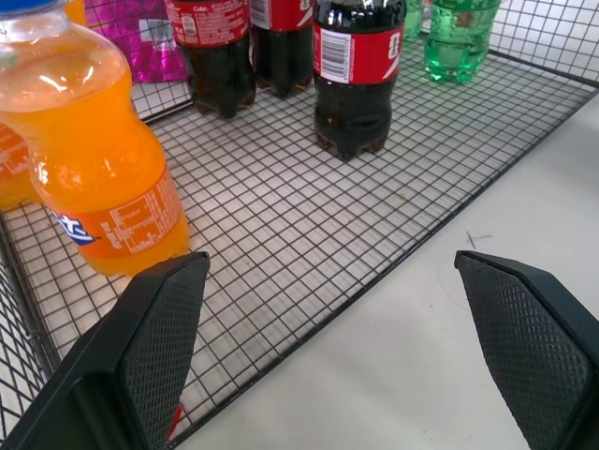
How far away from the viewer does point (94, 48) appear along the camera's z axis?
151mm

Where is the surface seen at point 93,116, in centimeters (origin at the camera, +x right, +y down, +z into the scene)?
(-8.6, -4.6, 15.4)

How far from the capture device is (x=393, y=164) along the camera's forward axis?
0.972 feet

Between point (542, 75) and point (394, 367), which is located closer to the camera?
point (394, 367)

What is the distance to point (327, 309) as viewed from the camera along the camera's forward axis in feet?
0.693

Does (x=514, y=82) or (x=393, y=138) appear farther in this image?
(x=514, y=82)

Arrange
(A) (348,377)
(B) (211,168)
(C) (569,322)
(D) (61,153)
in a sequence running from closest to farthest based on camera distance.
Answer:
(C) (569,322) < (D) (61,153) < (A) (348,377) < (B) (211,168)

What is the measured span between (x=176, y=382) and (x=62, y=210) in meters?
0.131

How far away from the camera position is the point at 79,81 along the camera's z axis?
0.144 meters

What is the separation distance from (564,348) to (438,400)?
0.129m

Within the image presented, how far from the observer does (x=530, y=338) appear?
7.2cm

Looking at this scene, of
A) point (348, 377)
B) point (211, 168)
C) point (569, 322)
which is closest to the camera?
point (569, 322)

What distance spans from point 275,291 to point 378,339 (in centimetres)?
6.5

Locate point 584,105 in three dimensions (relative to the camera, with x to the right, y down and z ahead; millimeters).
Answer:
(264, -111, 336)

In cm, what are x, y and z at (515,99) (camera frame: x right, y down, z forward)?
(20.9, -12.2, 35.1)

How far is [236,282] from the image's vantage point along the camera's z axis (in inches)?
8.94

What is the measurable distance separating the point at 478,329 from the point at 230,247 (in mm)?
178

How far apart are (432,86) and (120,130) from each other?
0.317m

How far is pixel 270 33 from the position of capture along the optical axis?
0.306 meters

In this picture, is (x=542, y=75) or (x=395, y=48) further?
(x=542, y=75)

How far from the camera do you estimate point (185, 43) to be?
0.280m

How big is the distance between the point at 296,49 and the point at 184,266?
0.929 ft

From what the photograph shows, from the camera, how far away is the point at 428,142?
313 mm
